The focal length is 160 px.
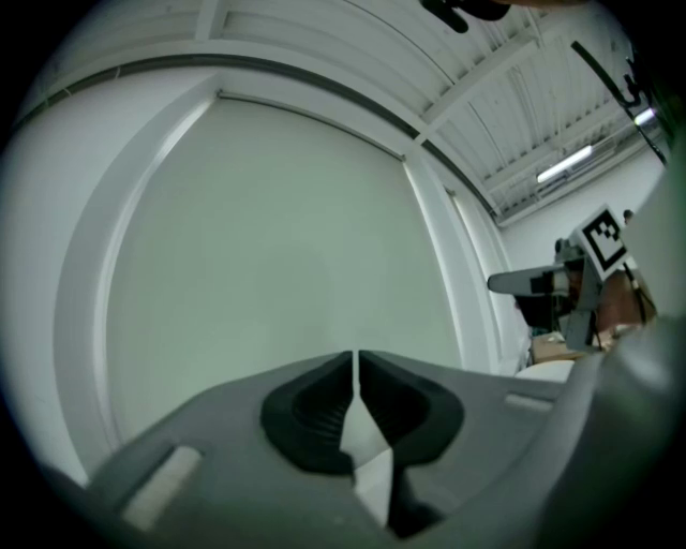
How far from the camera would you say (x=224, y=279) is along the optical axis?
0.358m

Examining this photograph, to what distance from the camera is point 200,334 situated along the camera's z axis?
285 millimetres

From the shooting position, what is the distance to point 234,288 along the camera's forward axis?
36.4cm

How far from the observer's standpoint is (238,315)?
0.347 m
